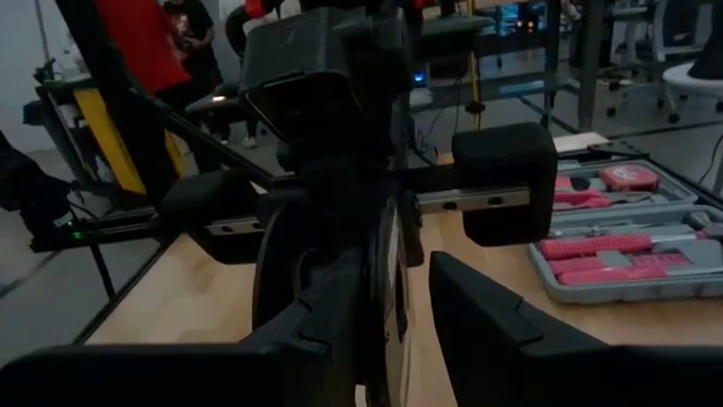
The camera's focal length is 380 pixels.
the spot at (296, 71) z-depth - 14.6cm
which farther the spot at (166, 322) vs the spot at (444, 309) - The spot at (166, 322)
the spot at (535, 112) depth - 314.2cm
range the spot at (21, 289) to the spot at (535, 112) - 371.4cm
